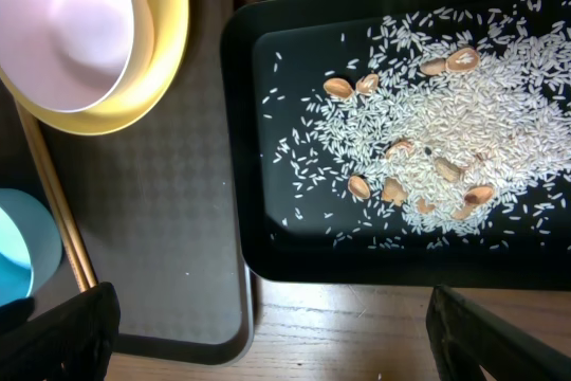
(1) Getting the black tray @ column 291, row 26 to the yellow plate @ column 113, row 115 means moving it which way on screen, right or left?
Solution: Left
(2) With respect to the picture, does the yellow plate @ column 113, row 115 head down or up to reach the black tray @ column 291, row 26?
Solution: Up
